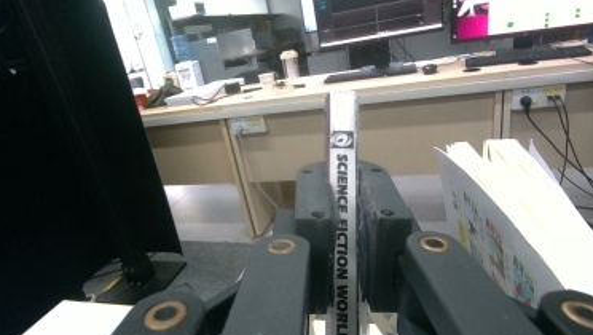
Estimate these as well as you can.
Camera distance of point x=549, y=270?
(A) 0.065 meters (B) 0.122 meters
B
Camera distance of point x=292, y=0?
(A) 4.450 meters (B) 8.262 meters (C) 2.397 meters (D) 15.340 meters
A
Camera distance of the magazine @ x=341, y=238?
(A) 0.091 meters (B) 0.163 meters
A
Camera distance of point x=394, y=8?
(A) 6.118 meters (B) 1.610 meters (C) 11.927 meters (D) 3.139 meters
B
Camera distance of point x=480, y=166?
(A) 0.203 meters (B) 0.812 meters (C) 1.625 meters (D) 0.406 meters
A
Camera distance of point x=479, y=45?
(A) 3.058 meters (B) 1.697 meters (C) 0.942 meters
B
